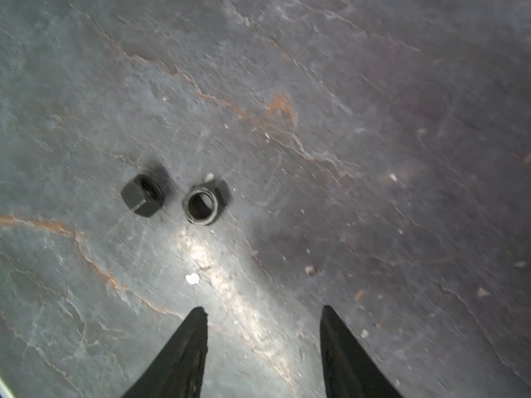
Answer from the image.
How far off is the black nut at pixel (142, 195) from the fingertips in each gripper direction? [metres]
0.064 metres left, then 0.031 metres up, then 0.049 metres forward
